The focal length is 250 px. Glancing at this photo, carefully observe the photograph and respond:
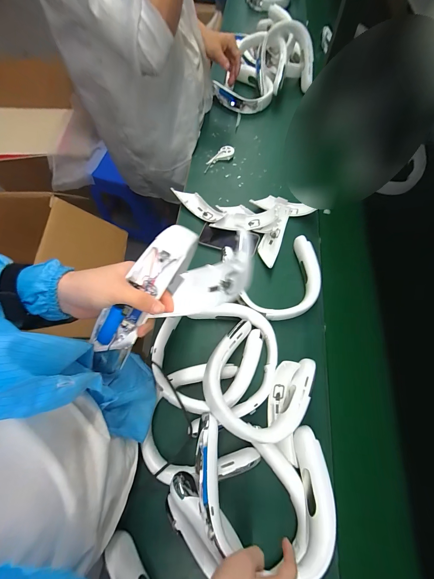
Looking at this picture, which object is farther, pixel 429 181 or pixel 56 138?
pixel 56 138

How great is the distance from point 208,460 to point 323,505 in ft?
0.59

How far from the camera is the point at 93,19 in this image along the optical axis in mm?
471

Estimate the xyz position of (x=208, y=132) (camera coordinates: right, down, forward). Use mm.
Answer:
(-28, -524, 846)

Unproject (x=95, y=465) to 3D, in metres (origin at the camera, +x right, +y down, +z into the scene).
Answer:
(-0.138, 0.200, 0.289)

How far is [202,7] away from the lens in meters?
1.25

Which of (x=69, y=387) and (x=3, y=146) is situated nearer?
(x=69, y=387)

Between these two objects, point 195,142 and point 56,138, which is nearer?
point 195,142

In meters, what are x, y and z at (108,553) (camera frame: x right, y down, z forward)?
(-0.168, 0.407, 0.392)

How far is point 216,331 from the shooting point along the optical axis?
1.967 ft

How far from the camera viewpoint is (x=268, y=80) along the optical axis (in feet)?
2.96

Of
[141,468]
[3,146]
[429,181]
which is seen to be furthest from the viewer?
[3,146]

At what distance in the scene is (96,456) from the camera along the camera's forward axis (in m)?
0.29

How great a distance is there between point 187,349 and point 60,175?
1.29 metres

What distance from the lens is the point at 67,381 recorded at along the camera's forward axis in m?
0.23

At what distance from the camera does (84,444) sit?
289mm

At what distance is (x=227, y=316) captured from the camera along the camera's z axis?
56.1cm

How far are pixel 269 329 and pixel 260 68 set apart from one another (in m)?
0.89

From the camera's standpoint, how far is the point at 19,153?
1302mm

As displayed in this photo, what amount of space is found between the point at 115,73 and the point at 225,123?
36.0cm

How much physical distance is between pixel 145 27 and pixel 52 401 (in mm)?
628

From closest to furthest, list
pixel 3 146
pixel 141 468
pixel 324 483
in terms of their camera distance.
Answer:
pixel 324 483 → pixel 141 468 → pixel 3 146

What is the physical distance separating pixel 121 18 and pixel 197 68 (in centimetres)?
30.3
